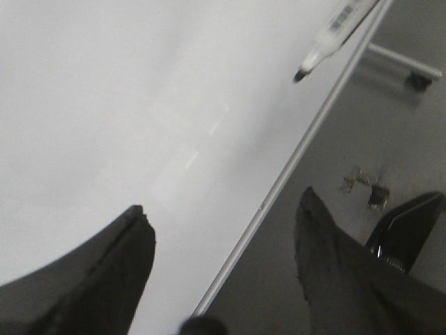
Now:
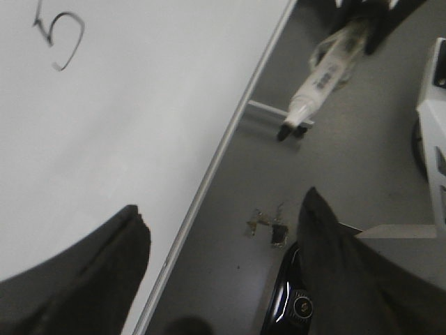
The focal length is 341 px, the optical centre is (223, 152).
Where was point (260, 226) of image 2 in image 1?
[359, 184]
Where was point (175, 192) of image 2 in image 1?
[275, 142]
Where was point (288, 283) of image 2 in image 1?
[380, 247]
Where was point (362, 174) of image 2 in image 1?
out of view
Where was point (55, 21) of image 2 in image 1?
out of view
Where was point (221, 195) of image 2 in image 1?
[319, 146]
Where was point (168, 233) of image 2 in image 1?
[264, 181]
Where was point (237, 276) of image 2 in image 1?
hidden
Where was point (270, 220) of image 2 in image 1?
[370, 180]
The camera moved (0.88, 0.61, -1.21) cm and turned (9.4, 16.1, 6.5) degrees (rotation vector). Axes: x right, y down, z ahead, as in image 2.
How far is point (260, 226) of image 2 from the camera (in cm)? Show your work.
In image 1: (359, 184)
Lens distortion: small
Without the rotation = (359, 184) rotated by (-9.4, -16.1, -6.5) degrees = (264, 228)
Shift in x = 264 - 260 = 4 px, too small to triangulate
Estimated depth: about 113.4 cm
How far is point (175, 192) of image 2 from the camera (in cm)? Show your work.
In image 1: (275, 142)
Lens distortion: small
Without the rotation = (275, 142) rotated by (-9.4, -16.1, -6.5) degrees = (180, 198)
Shift in y = 198 - 192 = 6 px, too small to triangulate
Estimated depth: about 43.7 cm
